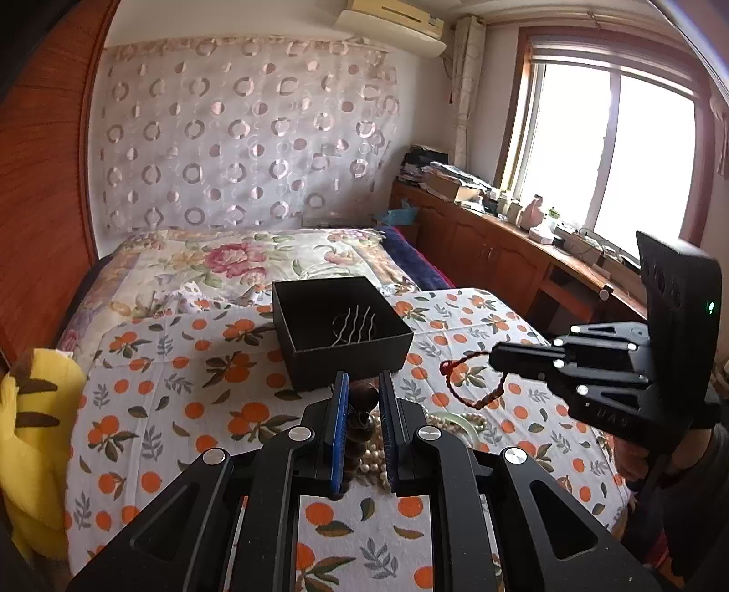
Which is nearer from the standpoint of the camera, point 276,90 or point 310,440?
point 310,440

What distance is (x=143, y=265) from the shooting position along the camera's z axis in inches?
33.09

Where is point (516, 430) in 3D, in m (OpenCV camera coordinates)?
(0.174, 0.137, 0.265)

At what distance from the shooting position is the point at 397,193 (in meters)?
2.22

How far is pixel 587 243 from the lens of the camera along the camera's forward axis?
3.964 feet

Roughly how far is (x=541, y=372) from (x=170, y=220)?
2.24 m

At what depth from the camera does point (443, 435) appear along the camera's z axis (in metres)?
0.08

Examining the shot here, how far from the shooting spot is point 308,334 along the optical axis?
0.34 meters

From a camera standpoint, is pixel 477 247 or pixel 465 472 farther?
pixel 477 247

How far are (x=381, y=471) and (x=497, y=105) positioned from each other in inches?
94.30

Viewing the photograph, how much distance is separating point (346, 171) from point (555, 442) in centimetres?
218.3

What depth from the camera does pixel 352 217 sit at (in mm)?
2248

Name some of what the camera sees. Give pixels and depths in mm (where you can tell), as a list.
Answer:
- bed [160,410]: 210 mm
- black box [342,360]: 268 mm
- red cord bracelet [460,383]

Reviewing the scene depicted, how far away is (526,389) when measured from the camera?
12.67 inches

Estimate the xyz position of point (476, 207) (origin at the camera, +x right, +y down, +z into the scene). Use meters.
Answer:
(0.741, -0.673, 1.663)

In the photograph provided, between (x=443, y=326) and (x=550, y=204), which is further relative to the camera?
(x=550, y=204)

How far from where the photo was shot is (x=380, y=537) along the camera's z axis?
0.16 meters

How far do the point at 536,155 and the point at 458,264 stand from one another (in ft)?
3.51
